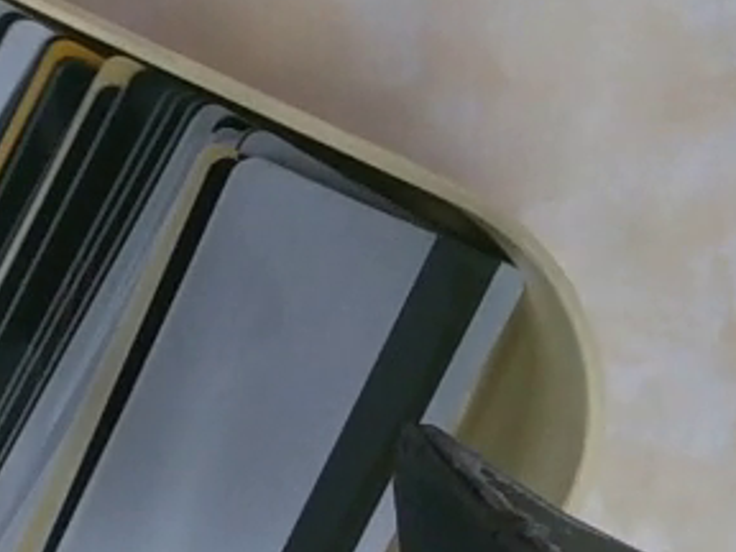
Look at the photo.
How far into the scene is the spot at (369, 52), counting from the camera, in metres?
0.20 m
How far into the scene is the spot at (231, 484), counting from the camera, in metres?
0.18 m
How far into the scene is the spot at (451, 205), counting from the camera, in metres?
0.17 m
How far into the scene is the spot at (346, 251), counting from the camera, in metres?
0.17 m
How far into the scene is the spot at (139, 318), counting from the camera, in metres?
0.17 m
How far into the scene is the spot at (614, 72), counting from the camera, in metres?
0.21 m
